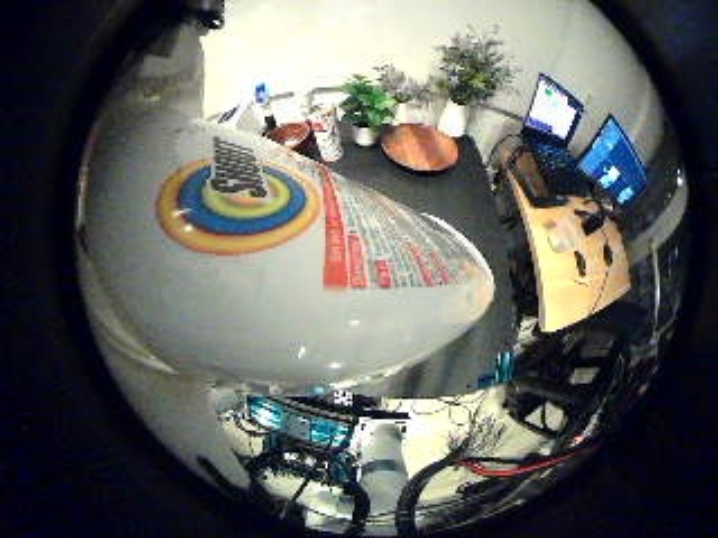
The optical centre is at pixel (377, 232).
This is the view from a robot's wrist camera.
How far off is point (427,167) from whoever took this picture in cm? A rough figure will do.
48 cm
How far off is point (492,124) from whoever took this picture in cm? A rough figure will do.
60 cm
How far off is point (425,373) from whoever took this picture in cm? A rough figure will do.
28 cm
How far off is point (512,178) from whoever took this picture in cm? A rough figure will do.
55 cm
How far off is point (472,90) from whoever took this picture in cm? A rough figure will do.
38 cm
